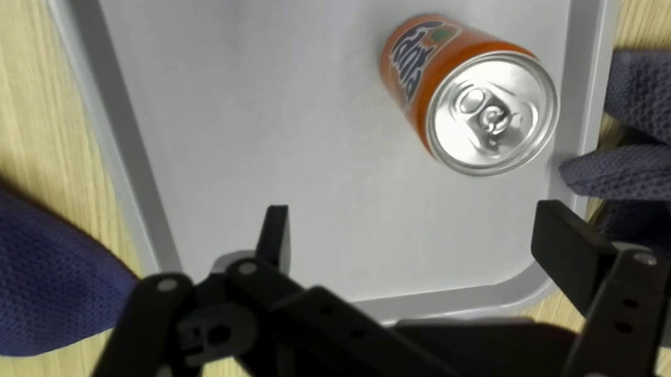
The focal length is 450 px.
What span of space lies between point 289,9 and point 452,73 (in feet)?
0.396

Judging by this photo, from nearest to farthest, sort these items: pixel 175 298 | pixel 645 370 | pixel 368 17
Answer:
pixel 645 370
pixel 175 298
pixel 368 17

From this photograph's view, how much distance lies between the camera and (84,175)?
29.3 centimetres

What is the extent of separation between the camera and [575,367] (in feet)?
0.242

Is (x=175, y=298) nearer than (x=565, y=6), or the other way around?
(x=175, y=298)

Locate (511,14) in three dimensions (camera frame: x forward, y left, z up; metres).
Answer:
(0.263, -0.103, 0.102)

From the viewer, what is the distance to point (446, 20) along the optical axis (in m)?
0.238

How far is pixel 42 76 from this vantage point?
0.262 m

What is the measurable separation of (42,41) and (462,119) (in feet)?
0.774

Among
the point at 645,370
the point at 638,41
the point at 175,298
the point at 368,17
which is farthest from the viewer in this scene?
the point at 638,41

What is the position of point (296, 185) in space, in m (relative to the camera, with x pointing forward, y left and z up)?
(0.305, 0.026, 0.002)

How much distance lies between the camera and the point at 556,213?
5.76 inches

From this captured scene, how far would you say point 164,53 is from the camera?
10.16 inches

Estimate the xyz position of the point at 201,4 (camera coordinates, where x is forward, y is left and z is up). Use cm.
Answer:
(24.7, 7.5, 10.3)

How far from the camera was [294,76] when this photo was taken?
0.271 m

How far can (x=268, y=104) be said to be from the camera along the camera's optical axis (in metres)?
0.277

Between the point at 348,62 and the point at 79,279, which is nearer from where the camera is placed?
the point at 348,62

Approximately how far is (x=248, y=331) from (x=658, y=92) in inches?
11.04

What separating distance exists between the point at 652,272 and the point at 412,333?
61 mm

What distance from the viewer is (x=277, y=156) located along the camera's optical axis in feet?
0.965

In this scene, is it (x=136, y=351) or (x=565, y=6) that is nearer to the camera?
(x=136, y=351)

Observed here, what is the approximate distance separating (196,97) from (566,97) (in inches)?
9.07

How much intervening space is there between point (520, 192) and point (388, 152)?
10.0 centimetres
